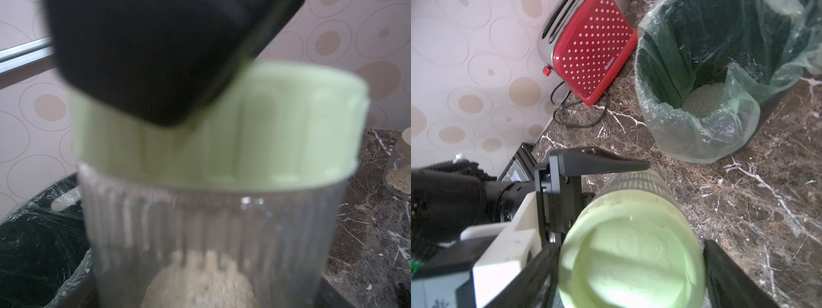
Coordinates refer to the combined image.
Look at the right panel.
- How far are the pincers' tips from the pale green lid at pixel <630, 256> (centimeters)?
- 0.7 cm.
